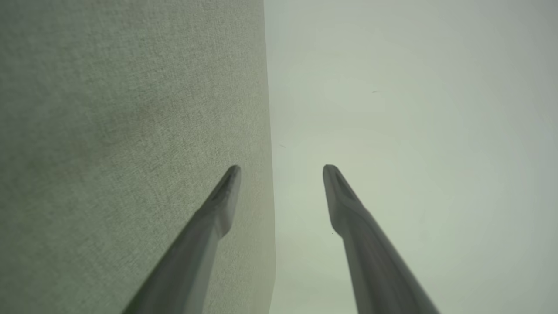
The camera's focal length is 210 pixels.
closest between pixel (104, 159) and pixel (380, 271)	pixel (380, 271)
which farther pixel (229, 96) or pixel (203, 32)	pixel (229, 96)
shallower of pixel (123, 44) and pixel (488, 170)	pixel (123, 44)
